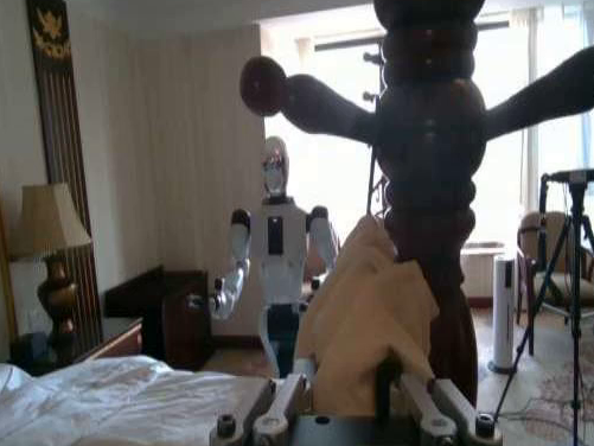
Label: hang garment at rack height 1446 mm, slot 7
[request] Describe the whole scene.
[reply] A dark wooden post with rounded arms stands close to the camera, with a tan cloth in front of it and gripper parts along the bottom edge. Behind it, a silver and white humanoid robot stands in a bedroom near a bright window. A bed with white bedding and a table lamp are on the left, and a black tripod and a chair are on the right.
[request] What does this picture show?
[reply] It shows a bedroom with a humanoid robot standing beyond a bed, seen past a dark wooden post and a tan cloth.
[request] Depth to the dark coat stand located at [430, 154], please.
[reply] Close to 0.28 m.
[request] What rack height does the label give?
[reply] The label gives a rack height of 1446 mm.
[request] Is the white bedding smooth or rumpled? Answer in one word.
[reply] Rumpled
[request] how far apart the dark coat stand located at [430, 154] and the surface at [16, 57]
[reply] I get 2.98 m.
